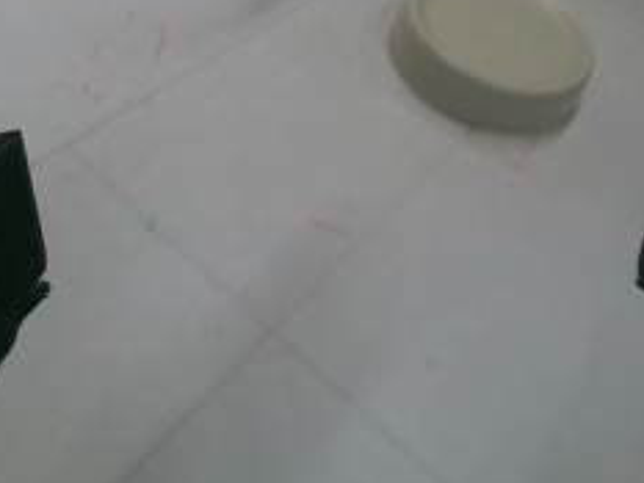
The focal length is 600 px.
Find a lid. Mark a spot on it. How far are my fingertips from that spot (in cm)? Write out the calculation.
Where the fingertips would meet: at (330, 184), depth ~ 10.8 cm
Lid: at (493, 48), depth ~ 24.0 cm
Forward = object depth - fingertip depth = 24.0 - 10.8 = 13.2 cm
Right of the fingertips ~ 7.1 cm
Down from the fingertips ~ -6.1 cm
Straight-line distance = sqrt(forward**2 + right**2 + down**2) = sqrt(13.2**2 + 7.1**2 + (-6.1)**2) = 16.2 cm
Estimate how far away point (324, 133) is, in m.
0.221
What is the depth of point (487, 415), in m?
0.170
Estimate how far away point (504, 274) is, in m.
0.200
